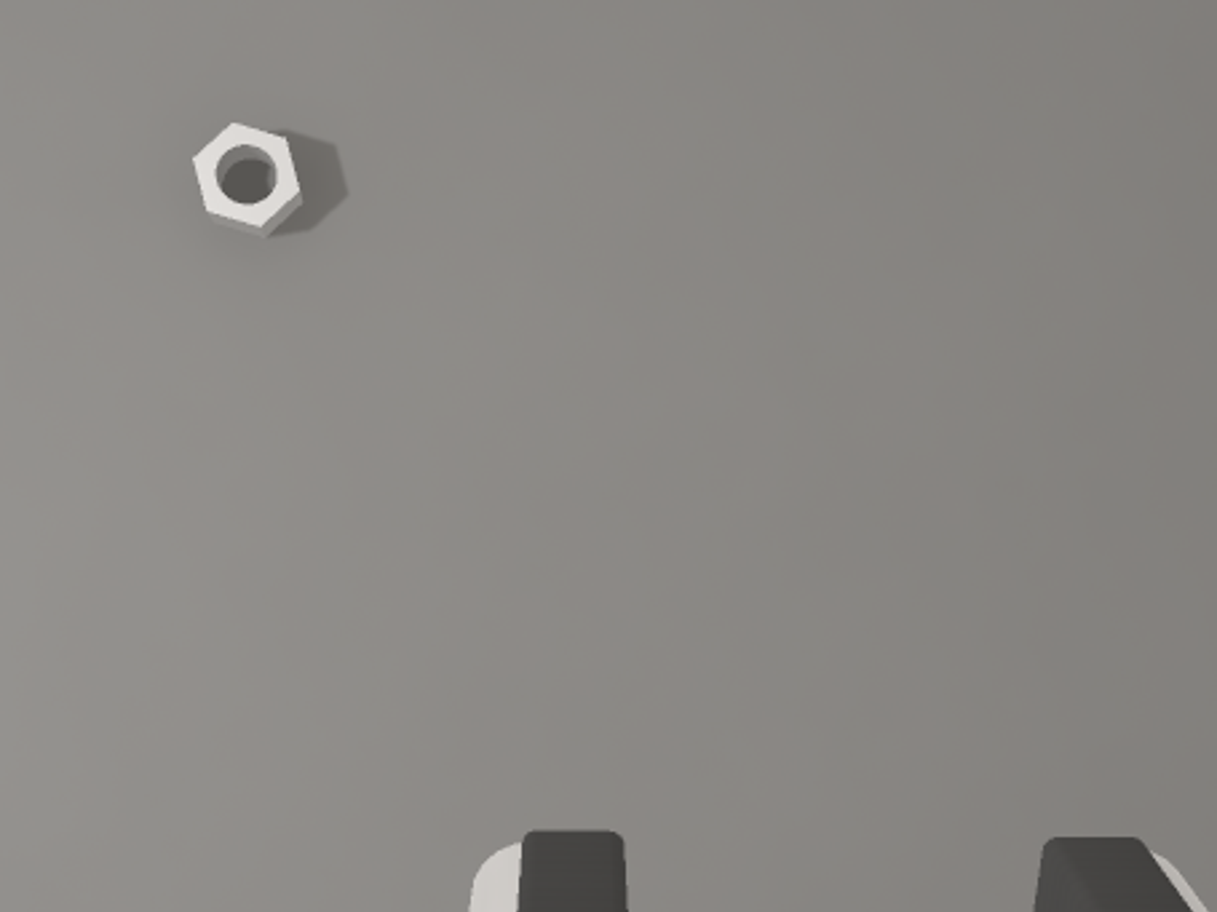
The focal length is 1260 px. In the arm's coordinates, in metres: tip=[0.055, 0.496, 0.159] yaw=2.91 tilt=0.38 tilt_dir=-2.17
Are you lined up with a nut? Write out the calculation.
Nut: at (236, 151)
Spot straight below the gripper: (544, 653)
Offset right in the picture: about -0.087 m
Offset up in the picture: about 0.140 m
Picture right, in the arm's axes = (cos(yaw), sin(yaw)) = (cos(2.91), sin(2.91)) = (-0.973, 0.230)
Picture up, in the arm's axes = (-sin(yaw), cos(yaw)) = (-0.230, -0.973)
Move = offset right * picture right + offset up * picture up = -0.087 * (-0.973, 0.230) + 0.140 * (-0.230, -0.973) = (0.052, -0.156) m
New position = tip + move = (0.055, 0.496) + (0.052, -0.156) = (0.107, 0.340) m
Distance to move = sqrt(0.052^2 + (-0.156)^2) = 0.164 m
Lined up (within 0.02 m)? 0.164 >= 0.02, so no
